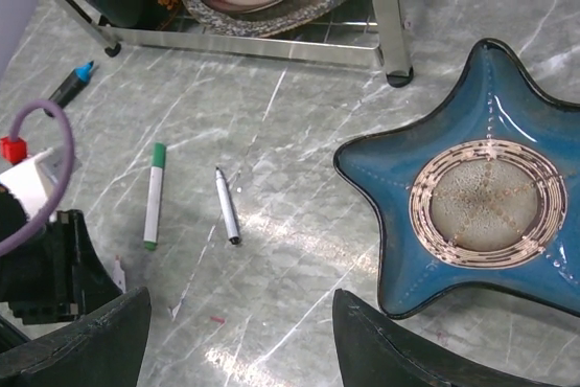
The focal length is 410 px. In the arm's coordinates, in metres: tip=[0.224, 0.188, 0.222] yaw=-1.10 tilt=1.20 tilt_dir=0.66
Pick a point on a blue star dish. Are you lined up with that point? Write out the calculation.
Blue star dish: at (469, 187)
Spot straight below the gripper: (365, 338)
Offset right in the picture ~ 0.091 m
Offset up in the picture ~ 0.112 m
Picture right, in the arm's axes = (cos(yaw), sin(yaw)) = (cos(-1.10), sin(-1.10)) = (0.454, -0.891)
Picture up, in the arm's axes = (-sin(yaw), cos(yaw)) = (0.891, 0.454)
Move = offset right * picture right + offset up * picture up = 0.091 * (0.454, -0.891) + 0.112 * (0.891, 0.454) = (0.141, -0.030) m
New position = tip + move = (0.224, 0.188) + (0.141, -0.030) = (0.365, 0.158) m
Distance to move = sqrt(0.141**2 + (-0.030)**2) = 0.144 m
Lined up (within 0.02 m)? 0.144 >= 0.02, so no
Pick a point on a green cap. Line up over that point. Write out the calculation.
Green cap: at (158, 151)
Spot straight below the gripper: (365, 338)
Offset right in the picture ~ -0.214 m
Offset up in the picture ~ 0.215 m
Picture right, in the arm's axes = (cos(yaw), sin(yaw)) = (cos(-1.10), sin(-1.10)) = (0.454, -0.891)
Picture up, in the arm's axes = (-sin(yaw), cos(yaw)) = (0.891, 0.454)
Move = offset right * picture right + offset up * picture up = -0.214 * (0.454, -0.891) + 0.215 * (0.891, 0.454) = (0.094, 0.288) m
New position = tip + move = (0.224, 0.188) + (0.094, 0.288) = (0.318, 0.476) m
Distance to move = sqrt(0.094**2 + 0.288**2) = 0.303 m
Lined up before moving (within 0.02 m)? 0.303 >= 0.02, so no
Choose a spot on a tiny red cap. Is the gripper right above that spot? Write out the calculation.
Tiny red cap: at (14, 151)
Spot straight below the gripper: (365, 338)
Offset right in the picture ~ -0.259 m
Offset up in the picture ~ 0.159 m
Picture right, in the arm's axes = (cos(yaw), sin(yaw)) = (cos(-1.10), sin(-1.10)) = (0.454, -0.891)
Picture up, in the arm's axes = (-sin(yaw), cos(yaw)) = (0.891, 0.454)
Move = offset right * picture right + offset up * picture up = -0.259 * (0.454, -0.891) + 0.159 * (0.891, 0.454) = (0.024, 0.303) m
New position = tip + move = (0.224, 0.188) + (0.024, 0.303) = (0.248, 0.491) m
Distance to move = sqrt(0.024**2 + 0.303**2) = 0.304 m
Lined up (within 0.02 m)? 0.304 >= 0.02, so no
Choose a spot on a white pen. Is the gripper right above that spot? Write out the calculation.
White pen: at (223, 192)
Spot straight below the gripper: (365, 338)
Offset right in the picture ~ -0.129 m
Offset up in the picture ~ 0.148 m
Picture right, in the arm's axes = (cos(yaw), sin(yaw)) = (cos(-1.10), sin(-1.10)) = (0.454, -0.891)
Picture up, in the arm's axes = (-sin(yaw), cos(yaw)) = (0.891, 0.454)
Move = offset right * picture right + offset up * picture up = -0.129 * (0.454, -0.891) + 0.148 * (0.891, 0.454) = (0.073, 0.182) m
New position = tip + move = (0.224, 0.188) + (0.073, 0.182) = (0.297, 0.370) m
Distance to move = sqrt(0.073**2 + 0.182**2) = 0.196 m
Lined up (within 0.02 m)? 0.196 >= 0.02, so no
